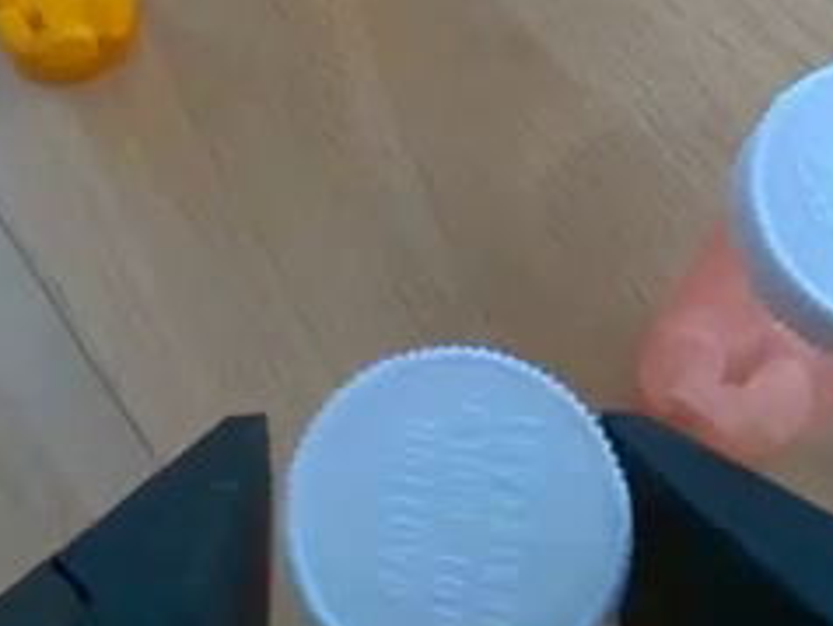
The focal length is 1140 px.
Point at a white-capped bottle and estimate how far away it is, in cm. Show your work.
Position in the image: (460, 515)
Opposite edges: (281, 521), (631, 521)
Apparent span = 631 − 281 = 350 px
Real span ≈ 2.6 cm
Depth = focal length × real span ÷ apparent span = 1140 × 2.6 ÷ 350 = 8.5 cm
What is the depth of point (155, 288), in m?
0.159
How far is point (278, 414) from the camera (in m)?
0.152
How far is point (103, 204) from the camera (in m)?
0.164
